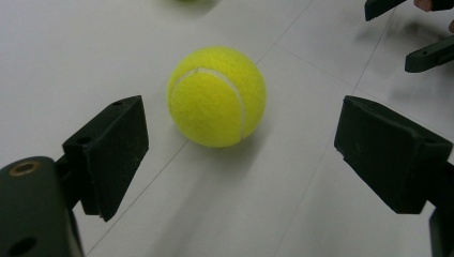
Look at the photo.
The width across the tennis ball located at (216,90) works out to 0.061m.
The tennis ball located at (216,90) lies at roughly 0.130m from the camera.
